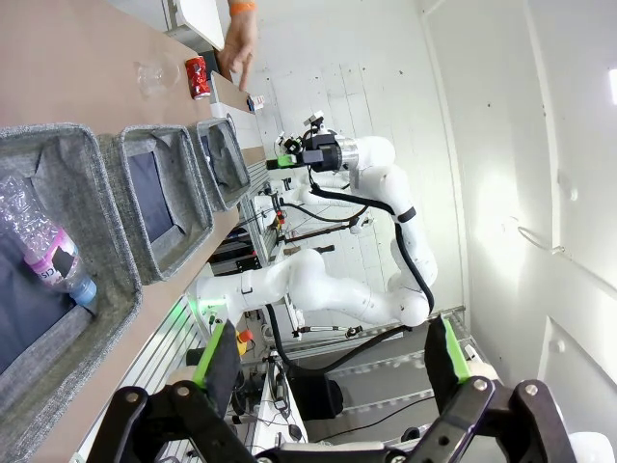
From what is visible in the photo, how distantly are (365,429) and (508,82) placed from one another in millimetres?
3196

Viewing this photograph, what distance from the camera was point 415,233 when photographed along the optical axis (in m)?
0.834

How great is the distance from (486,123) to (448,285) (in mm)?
2005

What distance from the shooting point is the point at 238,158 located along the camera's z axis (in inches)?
39.76

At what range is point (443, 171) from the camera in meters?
3.550

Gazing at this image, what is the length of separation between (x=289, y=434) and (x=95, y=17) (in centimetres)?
142.8

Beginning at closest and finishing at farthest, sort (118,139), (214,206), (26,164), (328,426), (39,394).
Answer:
(39,394), (26,164), (118,139), (214,206), (328,426)

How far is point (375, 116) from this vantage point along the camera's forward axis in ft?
11.336

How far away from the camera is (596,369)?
5.384 feet

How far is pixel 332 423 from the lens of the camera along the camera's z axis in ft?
9.945

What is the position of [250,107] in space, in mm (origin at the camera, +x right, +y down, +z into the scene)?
(-531, -1119, 2851)

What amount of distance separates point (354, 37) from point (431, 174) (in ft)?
5.496

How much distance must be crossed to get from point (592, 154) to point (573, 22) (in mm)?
792

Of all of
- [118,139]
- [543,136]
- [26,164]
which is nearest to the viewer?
[26,164]

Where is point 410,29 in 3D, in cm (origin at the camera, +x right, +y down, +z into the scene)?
(104.3, -219.9, 315.4)

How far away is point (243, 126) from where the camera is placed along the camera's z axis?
2.374 m

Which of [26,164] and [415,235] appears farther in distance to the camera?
[415,235]

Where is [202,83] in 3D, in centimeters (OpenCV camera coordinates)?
(-31.5, -44.6, 91.5)

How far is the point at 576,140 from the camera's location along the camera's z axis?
163.8 centimetres

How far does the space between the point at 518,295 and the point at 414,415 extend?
1448 millimetres

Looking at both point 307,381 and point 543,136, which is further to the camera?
point 307,381

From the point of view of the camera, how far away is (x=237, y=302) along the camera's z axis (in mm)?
1007

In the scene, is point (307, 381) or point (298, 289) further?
point (307, 381)
